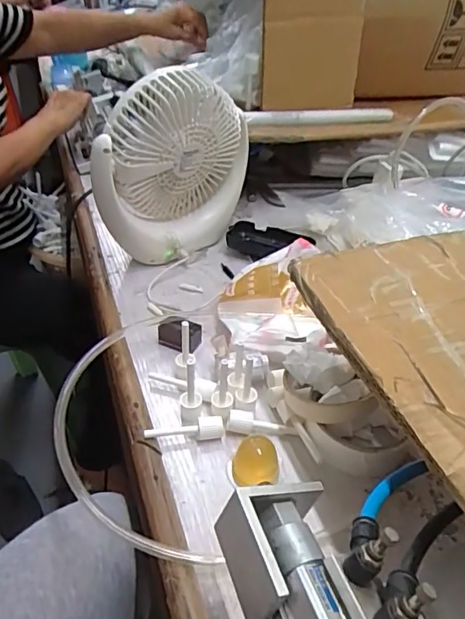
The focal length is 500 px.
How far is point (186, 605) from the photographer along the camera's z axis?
0.314 m

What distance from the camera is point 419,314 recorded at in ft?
1.142

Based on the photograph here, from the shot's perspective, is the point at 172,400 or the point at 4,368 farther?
the point at 4,368

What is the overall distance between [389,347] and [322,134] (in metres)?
0.486

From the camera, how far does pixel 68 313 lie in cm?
91.1

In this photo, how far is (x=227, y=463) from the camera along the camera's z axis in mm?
403

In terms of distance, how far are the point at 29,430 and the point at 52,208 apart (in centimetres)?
73.3

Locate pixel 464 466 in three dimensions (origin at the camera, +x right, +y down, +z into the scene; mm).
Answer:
(114, 77, 250)

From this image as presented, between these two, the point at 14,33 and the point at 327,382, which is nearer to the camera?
the point at 327,382

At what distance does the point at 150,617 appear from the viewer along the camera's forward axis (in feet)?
1.450

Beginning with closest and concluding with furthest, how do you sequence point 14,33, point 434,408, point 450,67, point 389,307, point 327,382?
1. point 434,408
2. point 389,307
3. point 327,382
4. point 450,67
5. point 14,33

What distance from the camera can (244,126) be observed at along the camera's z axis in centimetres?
61.1

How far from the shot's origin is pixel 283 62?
2.431 ft

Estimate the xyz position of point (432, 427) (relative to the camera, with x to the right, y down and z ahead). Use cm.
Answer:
(10.6, 6.3, 26.9)

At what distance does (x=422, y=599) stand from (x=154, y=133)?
0.472 metres

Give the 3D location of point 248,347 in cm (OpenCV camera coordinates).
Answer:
(1.6, 3.7, 49.0)

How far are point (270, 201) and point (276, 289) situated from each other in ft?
0.977

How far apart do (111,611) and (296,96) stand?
0.761m

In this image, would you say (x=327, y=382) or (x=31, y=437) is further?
(x=31, y=437)

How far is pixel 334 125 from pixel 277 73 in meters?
0.131

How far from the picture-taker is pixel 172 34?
0.912 m

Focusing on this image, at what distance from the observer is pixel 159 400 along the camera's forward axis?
46.1 cm

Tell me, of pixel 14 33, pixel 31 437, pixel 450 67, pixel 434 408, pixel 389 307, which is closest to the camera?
pixel 434 408
